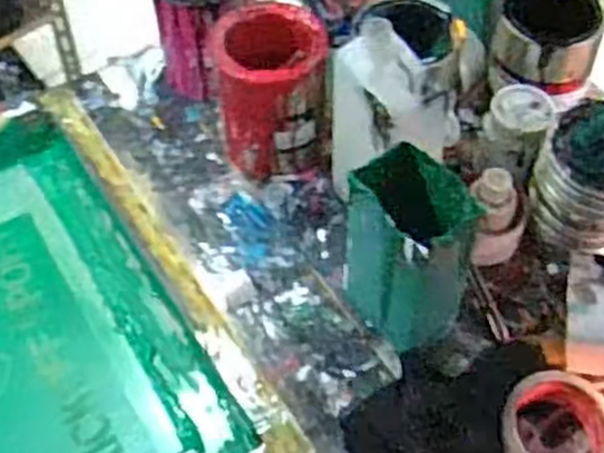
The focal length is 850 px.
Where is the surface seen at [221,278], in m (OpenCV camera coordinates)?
(-0.078, 0.051, 0.839)

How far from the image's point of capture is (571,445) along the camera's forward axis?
70.3 centimetres

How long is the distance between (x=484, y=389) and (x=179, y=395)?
0.26 m

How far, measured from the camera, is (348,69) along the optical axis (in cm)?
72.5

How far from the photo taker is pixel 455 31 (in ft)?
2.63

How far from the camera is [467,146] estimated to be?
920 mm

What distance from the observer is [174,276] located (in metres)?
0.77

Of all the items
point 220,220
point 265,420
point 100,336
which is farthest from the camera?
point 220,220

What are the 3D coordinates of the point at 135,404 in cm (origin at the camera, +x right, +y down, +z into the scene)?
(-13.9, 14.9, 73.1)

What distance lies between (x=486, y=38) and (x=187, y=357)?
1.437 feet

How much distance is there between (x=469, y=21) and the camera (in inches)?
33.44

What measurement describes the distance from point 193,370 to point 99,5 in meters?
2.20

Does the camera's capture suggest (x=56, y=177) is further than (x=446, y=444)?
Yes

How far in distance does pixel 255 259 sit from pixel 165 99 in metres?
0.25

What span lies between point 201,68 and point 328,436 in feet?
1.38

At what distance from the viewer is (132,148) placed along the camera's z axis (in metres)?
0.94

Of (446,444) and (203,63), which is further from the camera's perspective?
(203,63)

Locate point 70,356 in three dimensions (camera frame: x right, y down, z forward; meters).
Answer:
(-0.202, 0.114, 0.770)

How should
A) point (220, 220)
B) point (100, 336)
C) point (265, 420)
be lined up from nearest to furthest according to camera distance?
point (265, 420) < point (100, 336) < point (220, 220)

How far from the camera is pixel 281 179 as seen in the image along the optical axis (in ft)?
2.90

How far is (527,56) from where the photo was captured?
81.8cm

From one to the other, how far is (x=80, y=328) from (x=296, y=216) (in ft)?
0.76
